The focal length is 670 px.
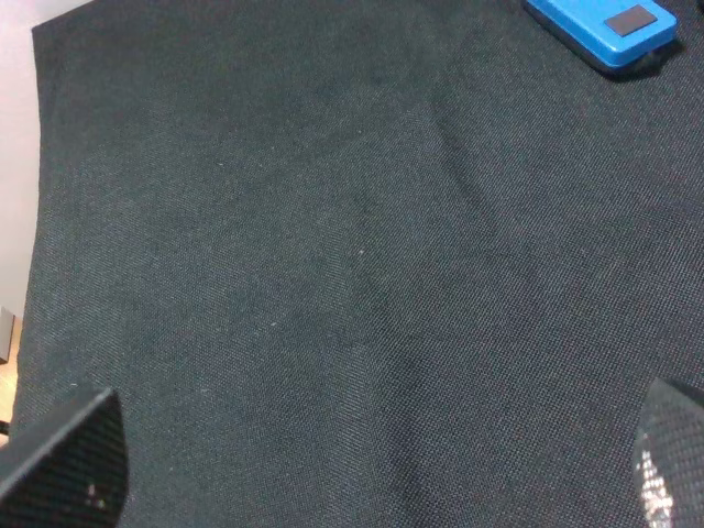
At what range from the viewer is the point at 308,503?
337mm

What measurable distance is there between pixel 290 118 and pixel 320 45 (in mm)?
74

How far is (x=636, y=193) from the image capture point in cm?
40.3

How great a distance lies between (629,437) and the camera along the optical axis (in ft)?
1.090

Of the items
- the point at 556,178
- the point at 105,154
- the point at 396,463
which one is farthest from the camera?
the point at 105,154

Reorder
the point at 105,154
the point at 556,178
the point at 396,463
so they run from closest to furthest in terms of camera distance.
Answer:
1. the point at 396,463
2. the point at 556,178
3. the point at 105,154

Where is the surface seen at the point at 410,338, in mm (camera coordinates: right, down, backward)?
(34, 44, -376)

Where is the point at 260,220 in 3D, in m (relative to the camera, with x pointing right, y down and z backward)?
(-0.059, -0.026, -0.436)

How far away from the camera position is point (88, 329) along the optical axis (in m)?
0.413

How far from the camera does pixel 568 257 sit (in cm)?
38.8

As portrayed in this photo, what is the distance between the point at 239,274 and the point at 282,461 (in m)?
0.121

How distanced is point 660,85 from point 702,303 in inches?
6.33

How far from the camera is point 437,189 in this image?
0.426 metres

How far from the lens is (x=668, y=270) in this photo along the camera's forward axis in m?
0.374

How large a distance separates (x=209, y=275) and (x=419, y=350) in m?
0.141

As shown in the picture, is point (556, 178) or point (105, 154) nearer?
point (556, 178)

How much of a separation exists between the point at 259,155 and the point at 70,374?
0.610ft

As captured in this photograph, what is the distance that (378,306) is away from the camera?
1.278 feet

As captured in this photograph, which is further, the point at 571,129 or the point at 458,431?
the point at 571,129

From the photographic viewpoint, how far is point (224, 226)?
0.438 meters

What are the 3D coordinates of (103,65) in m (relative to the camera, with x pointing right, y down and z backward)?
(-0.199, -0.158, -0.545)

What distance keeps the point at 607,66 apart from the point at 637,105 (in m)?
0.033

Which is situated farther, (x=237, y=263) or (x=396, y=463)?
(x=237, y=263)
